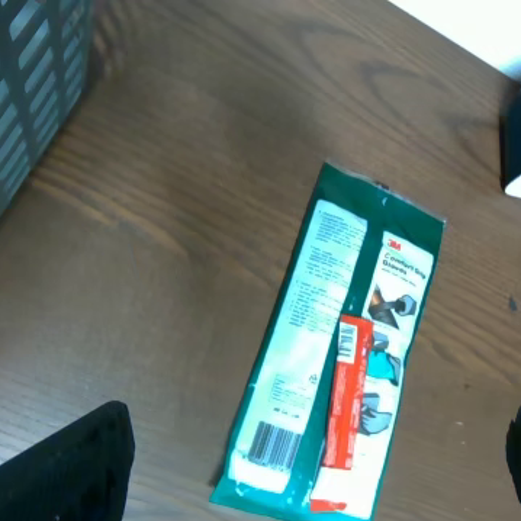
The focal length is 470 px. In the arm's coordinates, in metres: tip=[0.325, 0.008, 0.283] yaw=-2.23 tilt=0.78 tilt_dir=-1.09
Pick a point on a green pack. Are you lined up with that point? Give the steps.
Green pack: pixel (366, 247)
Spot straight below the gripper: (167, 388)
Error right in the image ≈ 0.163 m
Error up in the image ≈ 0.125 m
Image right, in the arm's axes = (cos(yaw), sin(yaw)) = (cos(-2.23), sin(-2.23)) = (-0.612, -0.790)
Image up, in the arm's axes = (-sin(yaw), cos(yaw)) = (0.790, -0.612)
Move = error right · image right + error up · image up = 0.163 · (-0.612, -0.790) + 0.125 · (0.790, -0.612) = (-0.001, -0.205) m
Goal = tip + move = (0.325, 0.008) + (-0.001, -0.205) = (0.324, -0.197) m
Distance to move = √((-0.001)² + (-0.205)²) = 0.205 m
Lined up (within 0.02 m)? 0.205 ≥ 0.02, so no
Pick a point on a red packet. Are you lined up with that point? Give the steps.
Red packet: pixel (357, 338)
Spot straight below the gripper: (167, 388)
Error right in the image ≈ 0.152 m
Error up in the image ≈ 0.042 m
Image right, in the arm's axes = (cos(yaw), sin(yaw)) = (cos(-2.23), sin(-2.23)) = (-0.612, -0.790)
Image up, in the arm's axes = (-sin(yaw), cos(yaw)) = (0.790, -0.612)
Move = error right · image right + error up · image up = 0.152 · (-0.612, -0.790) + 0.042 · (0.790, -0.612) = (-0.060, -0.146) m
Goal = tip + move = (0.325, 0.008) + (-0.060, -0.146) = (0.265, -0.138) m
Distance to move = √((-0.060)² + (-0.146)²) = 0.158 m
Lined up (within 0.02 m)? 0.158 ≥ 0.02, so no
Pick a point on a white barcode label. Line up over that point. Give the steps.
White barcode label: pixel (276, 441)
Spot straight below the gripper: (167, 388)
Error right in the image ≈ 0.083 m
Error up in the image ≈ -0.040 m
Image right, in the arm's axes = (cos(yaw), sin(yaw)) = (cos(-2.23), sin(-2.23)) = (-0.612, -0.790)
Image up, in the arm's axes = (-sin(yaw), cos(yaw)) = (0.790, -0.612)
Move = error right · image right + error up · image up = 0.083 · (-0.612, -0.790) + (-0.040) · (0.790, -0.612) = (-0.082, -0.041) m
Goal = tip + move = (0.325, 0.008) + (-0.082, -0.041) = (0.243, -0.033) m
Distance to move = √((-0.082)² + (-0.041)²) = 0.092 m
Lined up before moving (within 0.02 m)? 0.092 ≥ 0.02, so no
